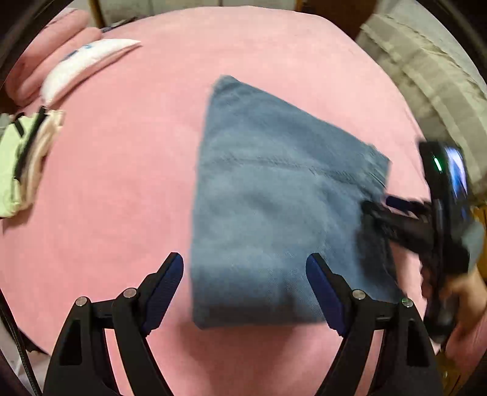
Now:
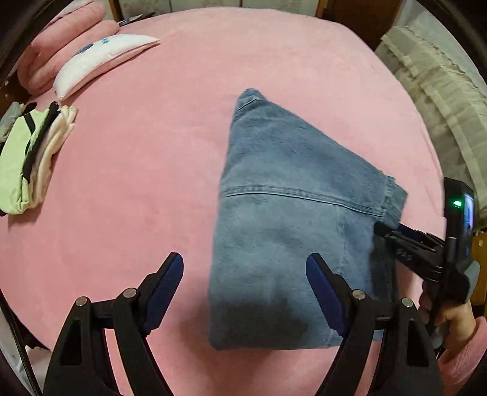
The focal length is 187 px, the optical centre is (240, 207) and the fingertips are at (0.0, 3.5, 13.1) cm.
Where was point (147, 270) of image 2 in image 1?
[134, 255]
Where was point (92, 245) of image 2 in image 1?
[83, 236]
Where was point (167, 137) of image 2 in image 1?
[149, 127]
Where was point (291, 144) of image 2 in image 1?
[264, 118]
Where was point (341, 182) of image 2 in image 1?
[318, 150]
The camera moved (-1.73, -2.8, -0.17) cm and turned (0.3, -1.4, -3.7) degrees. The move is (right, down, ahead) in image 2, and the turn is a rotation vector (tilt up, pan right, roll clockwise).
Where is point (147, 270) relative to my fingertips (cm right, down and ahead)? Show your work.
Same point in image 1: (134, 255)
Lens distortion: too large to triangulate
Depth ≈ 22.2 cm
Right of the camera ≈ -12.8 cm
Down from the camera ≈ 8.6 cm
Offset = (right, down, depth) − fingertips = (-12.8, 8.6, 22.2) − (0.0, 3.5, 13.1) = (-12.8, 5.1, 9.1) cm
Between the fingers? no
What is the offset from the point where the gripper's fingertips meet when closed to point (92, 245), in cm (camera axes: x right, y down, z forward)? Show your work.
Same point in image 1: (83, 236)
Lens distortion: too large to triangulate
Depth ≈ 23.1 cm
Right of the camera ≈ -24.5 cm
Down from the camera ≈ 6.3 cm
Offset = (right, down, depth) − fingertips = (-24.5, 6.3, 23.1) − (0.0, 3.5, 13.1) = (-24.5, 2.8, 10.0) cm
Between the fingers? no
